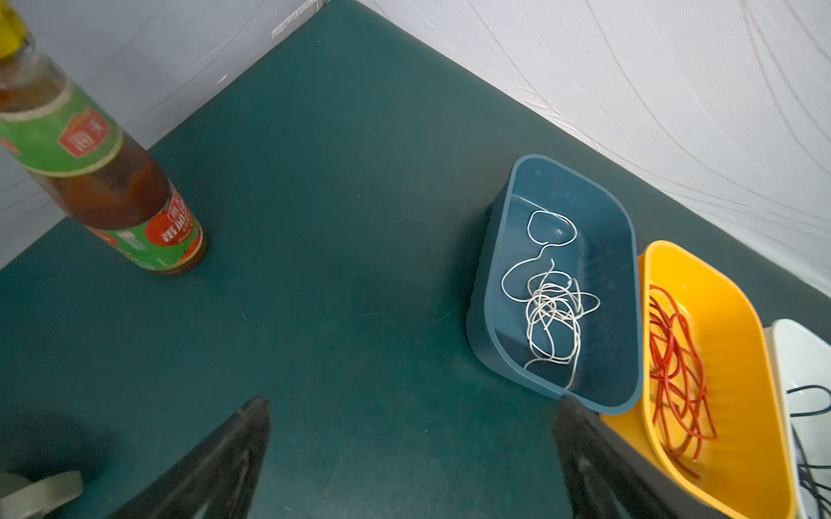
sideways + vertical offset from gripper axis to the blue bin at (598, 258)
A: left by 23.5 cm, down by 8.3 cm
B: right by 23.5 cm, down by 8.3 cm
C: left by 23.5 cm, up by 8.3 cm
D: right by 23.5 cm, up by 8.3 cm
B
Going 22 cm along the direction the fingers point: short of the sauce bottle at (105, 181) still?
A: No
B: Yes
A
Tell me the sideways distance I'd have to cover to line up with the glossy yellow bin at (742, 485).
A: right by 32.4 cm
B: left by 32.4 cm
A
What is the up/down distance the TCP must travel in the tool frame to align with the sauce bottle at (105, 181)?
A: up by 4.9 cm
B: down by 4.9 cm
A
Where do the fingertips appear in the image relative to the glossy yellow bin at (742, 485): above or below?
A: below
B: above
B
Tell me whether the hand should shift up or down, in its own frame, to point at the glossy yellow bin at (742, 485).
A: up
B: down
B
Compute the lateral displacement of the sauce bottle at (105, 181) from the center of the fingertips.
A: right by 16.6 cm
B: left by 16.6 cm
B
